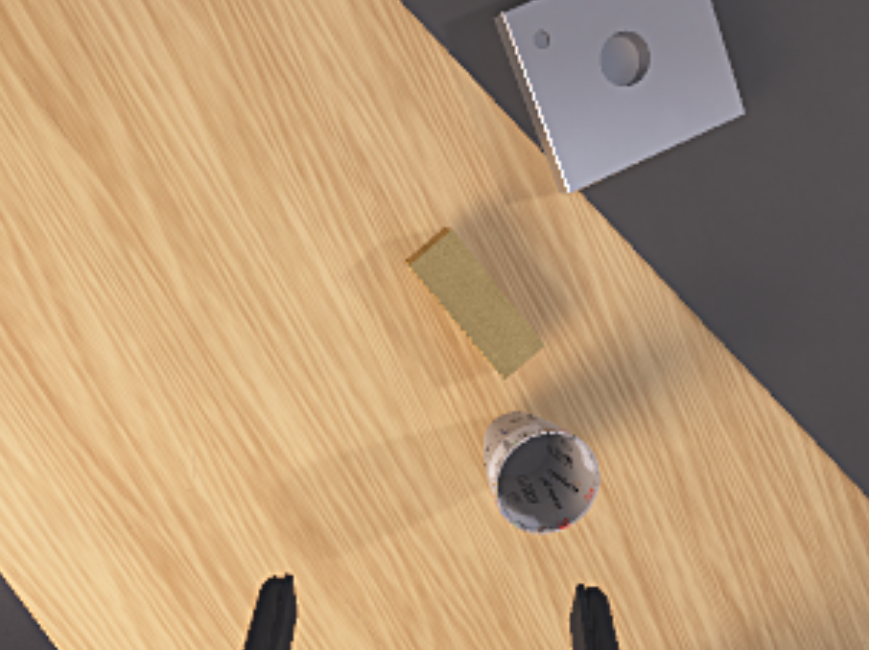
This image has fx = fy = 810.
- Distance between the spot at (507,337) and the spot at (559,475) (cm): 8.1
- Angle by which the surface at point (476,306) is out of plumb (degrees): 90
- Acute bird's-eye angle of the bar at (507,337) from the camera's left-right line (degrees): 51
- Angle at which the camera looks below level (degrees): 75
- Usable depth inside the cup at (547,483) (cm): 5.5
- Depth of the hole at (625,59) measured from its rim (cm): 1.3
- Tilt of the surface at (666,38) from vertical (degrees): 90
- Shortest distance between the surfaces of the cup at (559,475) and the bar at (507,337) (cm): 2.1
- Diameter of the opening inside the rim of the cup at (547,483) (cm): 5.0
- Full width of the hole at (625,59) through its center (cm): 2.6
